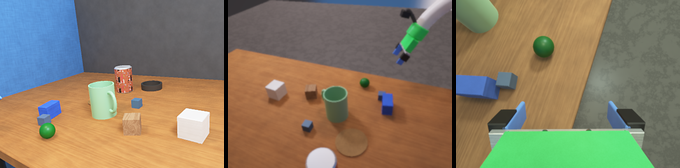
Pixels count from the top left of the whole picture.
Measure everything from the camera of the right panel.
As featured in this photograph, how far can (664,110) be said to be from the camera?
3.533 ft

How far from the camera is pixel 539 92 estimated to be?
0.281m

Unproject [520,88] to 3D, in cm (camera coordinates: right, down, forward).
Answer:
(-9.9, 0.9, 28.8)

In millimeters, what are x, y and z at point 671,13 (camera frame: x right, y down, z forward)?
(947, -651, 1272)

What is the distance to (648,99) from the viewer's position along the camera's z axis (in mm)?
1110

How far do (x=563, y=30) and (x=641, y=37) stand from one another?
1.191 meters

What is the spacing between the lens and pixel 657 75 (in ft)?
3.772

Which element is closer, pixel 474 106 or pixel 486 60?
pixel 474 106

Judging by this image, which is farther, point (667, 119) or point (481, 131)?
point (667, 119)

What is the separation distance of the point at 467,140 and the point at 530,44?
0.765 ft

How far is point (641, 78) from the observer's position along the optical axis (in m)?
1.158

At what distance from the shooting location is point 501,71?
0.996 ft

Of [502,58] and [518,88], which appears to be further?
[502,58]

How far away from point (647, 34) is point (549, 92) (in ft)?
4.310

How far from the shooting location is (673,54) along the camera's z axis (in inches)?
46.29

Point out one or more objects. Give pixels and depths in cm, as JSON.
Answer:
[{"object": "ball", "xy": [543, 46], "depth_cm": 26.1}, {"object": "block", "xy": [476, 87], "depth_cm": 24.7}, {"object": "cube", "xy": [506, 80], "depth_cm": 26.5}]

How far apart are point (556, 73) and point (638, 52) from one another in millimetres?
1161

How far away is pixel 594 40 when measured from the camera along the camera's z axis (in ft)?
0.968
